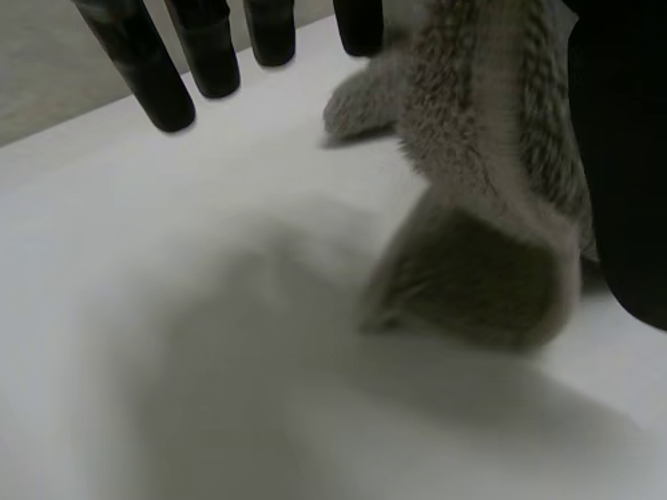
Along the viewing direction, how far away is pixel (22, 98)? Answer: I'd say 52.0 cm.
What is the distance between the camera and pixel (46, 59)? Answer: Approximately 52.2 cm.
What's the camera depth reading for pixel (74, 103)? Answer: 54.6 cm, roughly.
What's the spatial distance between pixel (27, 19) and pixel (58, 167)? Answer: Roughly 17.4 cm in a straight line.
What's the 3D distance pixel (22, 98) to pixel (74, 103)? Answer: That's roughly 4.5 cm.
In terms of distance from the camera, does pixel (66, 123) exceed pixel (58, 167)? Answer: Yep
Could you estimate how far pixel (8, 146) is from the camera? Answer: 50.0 cm from the camera.
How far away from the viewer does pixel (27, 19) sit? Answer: Roughly 50.3 cm.
